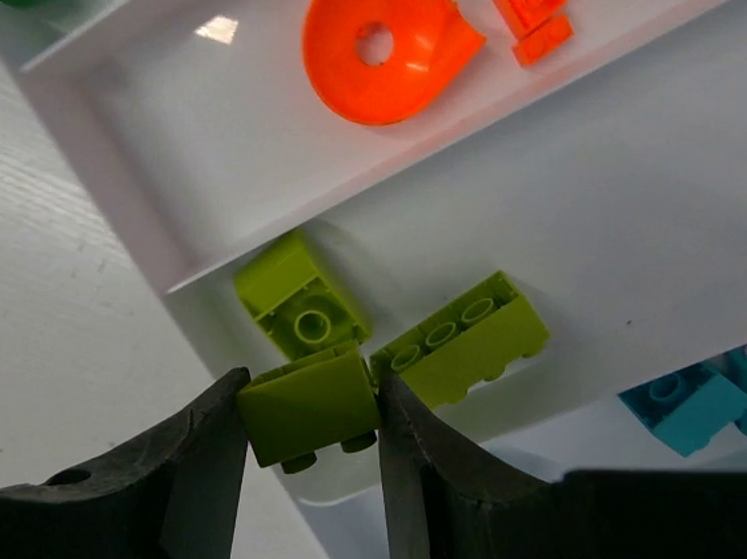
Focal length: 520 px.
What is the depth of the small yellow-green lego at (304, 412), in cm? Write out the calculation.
Real size: about 3.2 cm
Edges: (248, 435), (371, 386)
Size in pixels = sqrt((371 - 248)^2 + (435 - 386)^2) = 132 px
Distance = focal length * real size / size in pixels = 520 * 3.2 / 132 = 12.6 cm
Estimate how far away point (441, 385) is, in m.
0.187
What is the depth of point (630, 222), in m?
0.193
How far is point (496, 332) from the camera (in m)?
0.179
